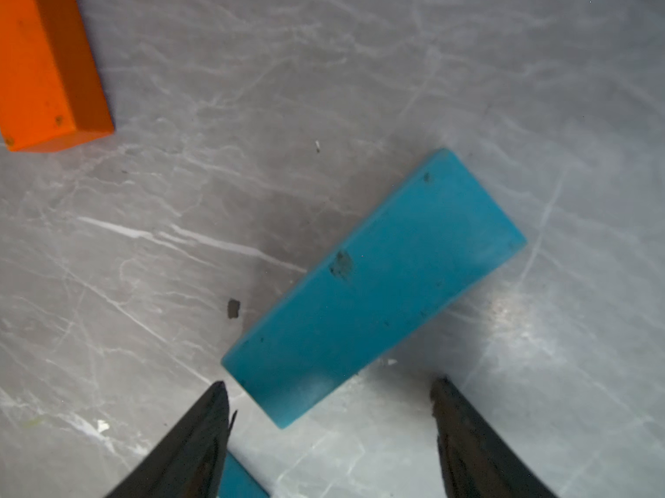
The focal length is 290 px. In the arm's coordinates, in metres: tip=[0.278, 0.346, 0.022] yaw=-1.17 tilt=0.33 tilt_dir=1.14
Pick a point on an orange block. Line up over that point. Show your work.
Orange block: at (19, 12)
Spot straight below the gripper: (339, 379)
Gap right in the image ≈ -0.090 m
Gap up in the image ≈ 0.108 m
Image right, in the arm's axes = (cos(yaw), sin(yaw)) = (cos(-1.17), sin(-1.17)) = (0.390, -0.921)
Image up, in the arm's axes = (-sin(yaw), cos(yaw)) = (0.921, 0.390)
Move = gap right × image right + gap up × image up = -0.090 × (0.390, -0.921) + 0.108 × (0.921, 0.390) = (0.064, 0.125) m
Target = tip + move = (0.278, 0.346) + (0.064, 0.125) = (0.342, 0.471) m
Length of the move = √(0.064² + 0.125²) = 0.140 m
Lined up before moving (within 0.02 m)? 0.140 ≥ 0.02, so no
